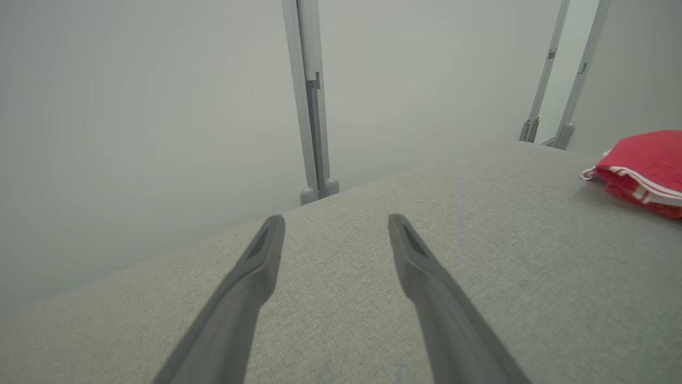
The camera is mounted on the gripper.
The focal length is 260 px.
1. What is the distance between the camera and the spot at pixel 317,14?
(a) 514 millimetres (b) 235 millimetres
(a)
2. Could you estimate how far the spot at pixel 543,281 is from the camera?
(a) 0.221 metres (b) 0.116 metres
(a)
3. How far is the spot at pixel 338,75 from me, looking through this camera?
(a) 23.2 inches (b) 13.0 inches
(a)
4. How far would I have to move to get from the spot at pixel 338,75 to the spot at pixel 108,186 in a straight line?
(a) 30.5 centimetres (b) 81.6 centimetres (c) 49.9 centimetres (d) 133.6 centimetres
(c)
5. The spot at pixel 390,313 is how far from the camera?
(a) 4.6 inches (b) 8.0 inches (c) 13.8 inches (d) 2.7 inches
(b)
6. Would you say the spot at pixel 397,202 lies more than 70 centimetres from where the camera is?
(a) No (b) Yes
(a)
